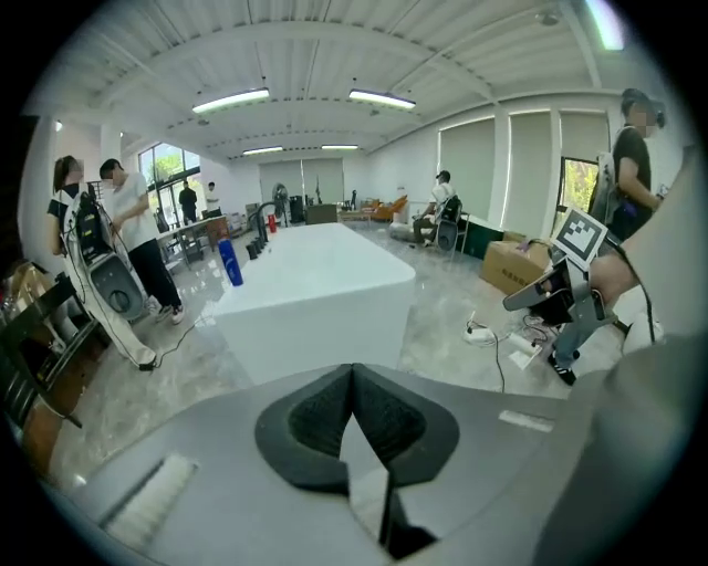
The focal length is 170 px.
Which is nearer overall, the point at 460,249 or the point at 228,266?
the point at 228,266

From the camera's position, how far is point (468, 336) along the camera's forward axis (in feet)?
3.18

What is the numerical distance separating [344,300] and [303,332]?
7.41 inches

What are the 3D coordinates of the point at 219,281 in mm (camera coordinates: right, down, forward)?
(-1907, -18, 2003)

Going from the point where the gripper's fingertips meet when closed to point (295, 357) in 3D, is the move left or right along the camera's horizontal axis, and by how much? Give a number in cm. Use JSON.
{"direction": "left", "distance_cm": 23.6}

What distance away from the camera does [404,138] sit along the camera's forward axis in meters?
3.85

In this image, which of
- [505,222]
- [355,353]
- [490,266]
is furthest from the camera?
[505,222]

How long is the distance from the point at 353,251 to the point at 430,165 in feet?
13.80

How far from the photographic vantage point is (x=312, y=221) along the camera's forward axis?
2.51 meters

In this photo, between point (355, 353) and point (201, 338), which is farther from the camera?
point (201, 338)

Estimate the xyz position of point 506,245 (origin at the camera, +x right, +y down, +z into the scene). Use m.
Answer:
(1.651, -0.399, 1.422)

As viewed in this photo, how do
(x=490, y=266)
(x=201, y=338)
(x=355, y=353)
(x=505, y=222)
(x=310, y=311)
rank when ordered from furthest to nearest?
1. (x=505, y=222)
2. (x=490, y=266)
3. (x=201, y=338)
4. (x=355, y=353)
5. (x=310, y=311)

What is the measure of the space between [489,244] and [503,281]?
18.22 inches

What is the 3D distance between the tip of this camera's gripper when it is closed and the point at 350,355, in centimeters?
63.7

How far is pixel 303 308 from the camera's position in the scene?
53.0 cm

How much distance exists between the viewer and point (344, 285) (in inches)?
22.27

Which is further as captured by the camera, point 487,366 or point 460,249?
point 460,249

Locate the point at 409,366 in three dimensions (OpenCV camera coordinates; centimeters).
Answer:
(31.6, 47.5, 85.9)

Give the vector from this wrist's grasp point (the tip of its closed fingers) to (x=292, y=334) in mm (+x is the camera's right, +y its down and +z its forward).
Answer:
(-224, 130, 447)

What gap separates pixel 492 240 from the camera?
2.04 metres

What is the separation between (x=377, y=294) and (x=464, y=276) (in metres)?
1.74

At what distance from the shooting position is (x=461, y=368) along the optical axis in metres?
0.80

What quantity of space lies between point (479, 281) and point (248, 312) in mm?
2207

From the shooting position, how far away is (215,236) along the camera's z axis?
12.845ft

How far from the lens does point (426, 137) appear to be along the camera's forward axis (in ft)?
10.56

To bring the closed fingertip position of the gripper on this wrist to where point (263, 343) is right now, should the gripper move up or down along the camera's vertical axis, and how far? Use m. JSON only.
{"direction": "down", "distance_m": 0.165}

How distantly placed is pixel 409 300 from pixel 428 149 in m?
4.60
